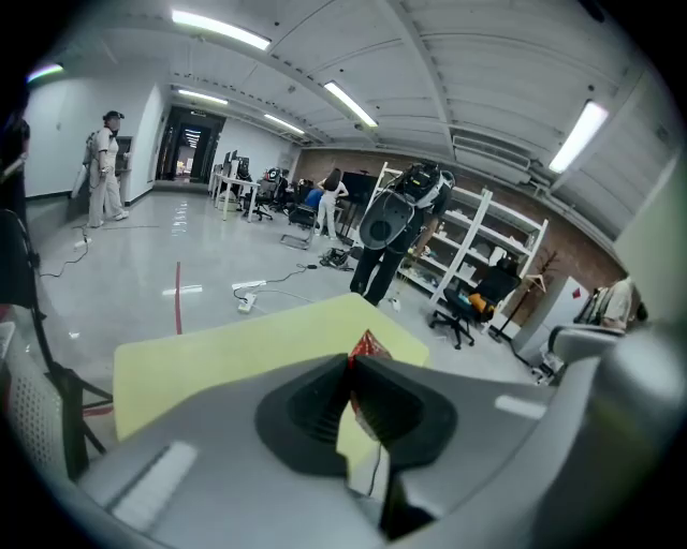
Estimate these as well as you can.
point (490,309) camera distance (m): 1.4
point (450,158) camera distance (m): 2.5
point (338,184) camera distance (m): 3.1
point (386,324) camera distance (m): 0.8
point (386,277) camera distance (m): 1.5
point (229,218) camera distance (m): 2.6
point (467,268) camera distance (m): 2.4
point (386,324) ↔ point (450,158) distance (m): 3.6
